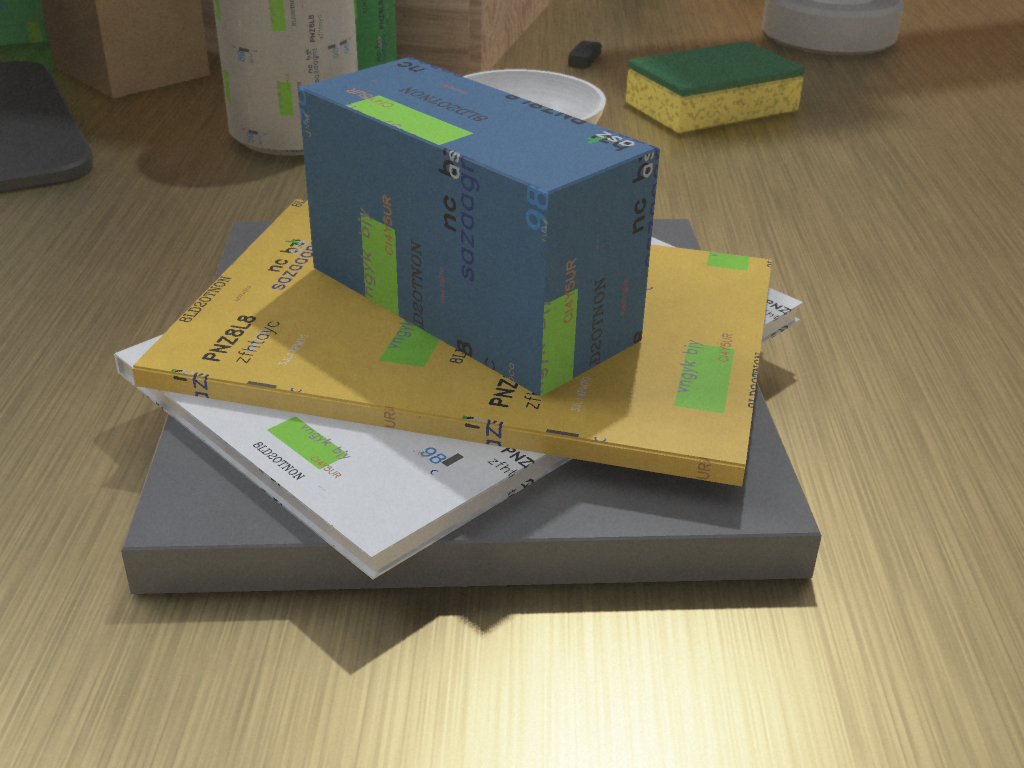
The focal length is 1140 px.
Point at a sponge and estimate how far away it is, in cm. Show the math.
Position in the image: (713, 86)
Endpoints: (626, 100), (803, 72)
Span in pixels = √((803 − 626)² + (100 − 72)²) = 179 px
Physical span ≈ 12.3 cm
Depth = focal length × physical span ÷ span in pixels = 1140 × 12.3 ÷ 179 = 78.3 cm
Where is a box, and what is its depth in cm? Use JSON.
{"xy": [481, 217], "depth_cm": 41.5}
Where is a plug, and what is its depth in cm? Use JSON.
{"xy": [585, 53], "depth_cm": 88.0}
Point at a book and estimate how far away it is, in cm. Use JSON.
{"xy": [437, 389], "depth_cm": 43.5}
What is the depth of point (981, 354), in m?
0.542
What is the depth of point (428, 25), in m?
0.838
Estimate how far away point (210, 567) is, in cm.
39.2
